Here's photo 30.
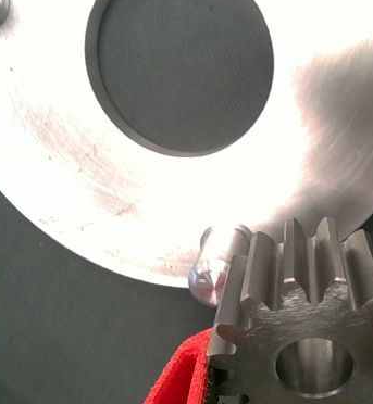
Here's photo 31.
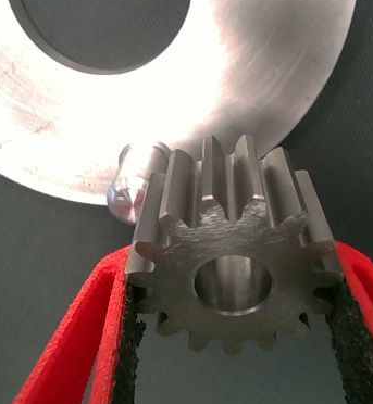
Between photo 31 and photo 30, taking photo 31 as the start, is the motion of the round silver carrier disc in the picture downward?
yes
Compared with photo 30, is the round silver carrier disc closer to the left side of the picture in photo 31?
yes
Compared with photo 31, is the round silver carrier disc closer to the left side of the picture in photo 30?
no
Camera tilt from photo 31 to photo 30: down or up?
up
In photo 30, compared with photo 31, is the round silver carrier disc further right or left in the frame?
right
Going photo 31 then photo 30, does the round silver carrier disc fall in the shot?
yes
